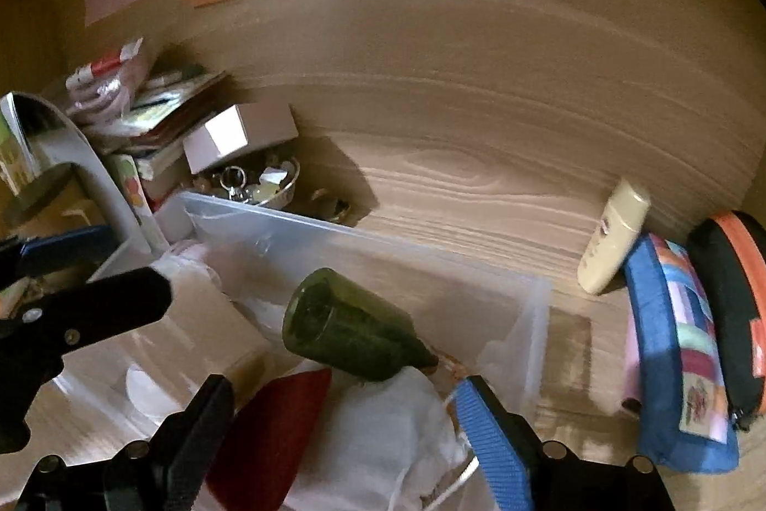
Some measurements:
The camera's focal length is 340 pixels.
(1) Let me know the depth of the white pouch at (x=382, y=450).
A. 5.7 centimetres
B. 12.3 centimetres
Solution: B
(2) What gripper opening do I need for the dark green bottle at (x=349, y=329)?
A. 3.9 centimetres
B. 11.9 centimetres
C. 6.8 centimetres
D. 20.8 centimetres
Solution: A
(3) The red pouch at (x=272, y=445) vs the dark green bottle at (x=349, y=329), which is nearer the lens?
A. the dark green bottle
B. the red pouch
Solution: B
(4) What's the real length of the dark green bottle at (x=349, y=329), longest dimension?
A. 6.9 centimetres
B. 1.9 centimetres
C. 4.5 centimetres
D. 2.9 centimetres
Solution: A
